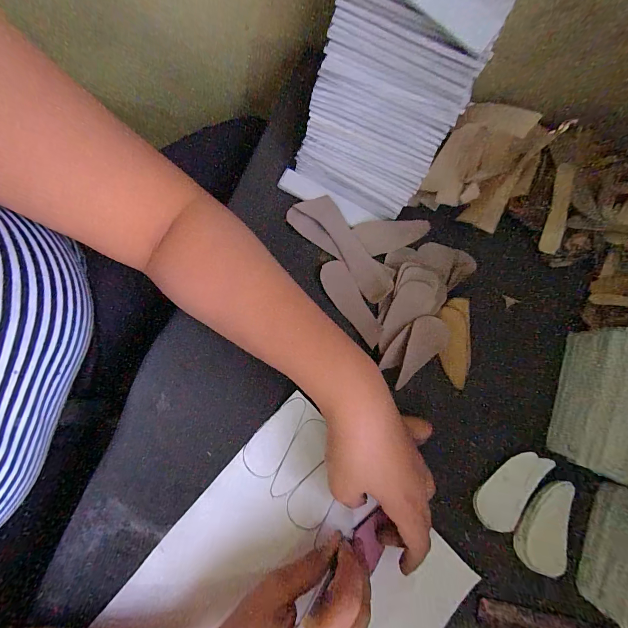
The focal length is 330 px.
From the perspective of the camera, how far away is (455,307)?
0.30m

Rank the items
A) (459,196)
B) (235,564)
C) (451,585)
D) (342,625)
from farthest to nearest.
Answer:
(451,585)
(459,196)
(235,564)
(342,625)

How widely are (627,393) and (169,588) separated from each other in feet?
1.23

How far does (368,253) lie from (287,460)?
19.6cm

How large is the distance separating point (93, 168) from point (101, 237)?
0.05 metres

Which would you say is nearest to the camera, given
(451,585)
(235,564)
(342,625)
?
(342,625)

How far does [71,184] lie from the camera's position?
187 mm

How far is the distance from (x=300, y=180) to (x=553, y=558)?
381 millimetres

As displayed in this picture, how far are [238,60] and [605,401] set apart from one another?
15.81 inches

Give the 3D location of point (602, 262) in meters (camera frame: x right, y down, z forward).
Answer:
(0.266, -0.048, 0.312)

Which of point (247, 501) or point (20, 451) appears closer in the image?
point (20, 451)

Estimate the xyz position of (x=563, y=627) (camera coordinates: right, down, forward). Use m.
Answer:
(0.196, 0.247, 0.271)

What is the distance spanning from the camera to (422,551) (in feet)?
0.78

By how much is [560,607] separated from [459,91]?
0.40m

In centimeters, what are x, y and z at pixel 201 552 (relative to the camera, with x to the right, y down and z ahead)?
(-9.1, 19.1, 26.4)

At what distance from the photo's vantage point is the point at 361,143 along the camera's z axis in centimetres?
27.2

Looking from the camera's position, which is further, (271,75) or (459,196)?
(459,196)

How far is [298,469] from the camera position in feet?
0.91

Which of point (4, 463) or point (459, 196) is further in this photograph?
point (459, 196)

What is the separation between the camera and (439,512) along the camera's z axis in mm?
282

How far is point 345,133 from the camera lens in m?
0.27

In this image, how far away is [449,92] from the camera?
22.6cm

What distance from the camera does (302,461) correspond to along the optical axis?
0.28 m
